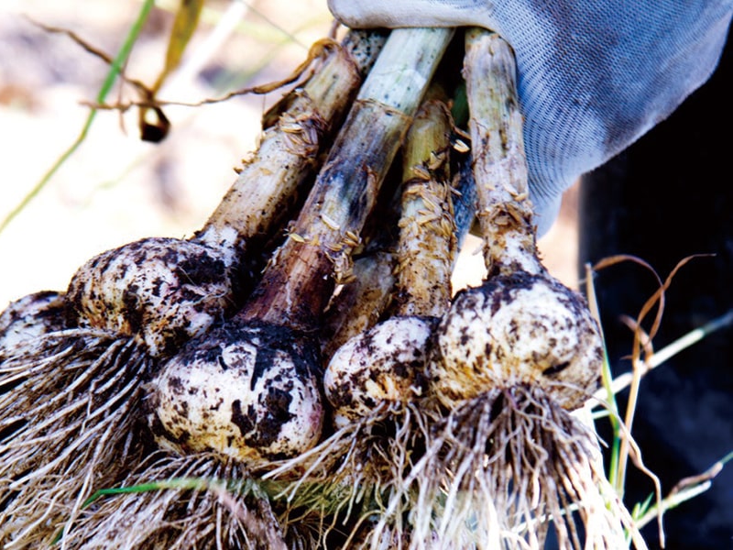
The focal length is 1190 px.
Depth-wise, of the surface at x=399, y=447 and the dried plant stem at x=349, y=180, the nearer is the surface at x=399, y=447.
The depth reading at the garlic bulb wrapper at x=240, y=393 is 36.1 cm.
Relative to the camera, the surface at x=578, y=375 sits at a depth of 34.8 cm.
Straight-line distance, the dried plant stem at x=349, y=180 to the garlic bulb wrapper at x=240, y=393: 9.4 cm.
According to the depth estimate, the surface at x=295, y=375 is 36.8 cm from the camera.
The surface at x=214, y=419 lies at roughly 36.1 cm from the camera.
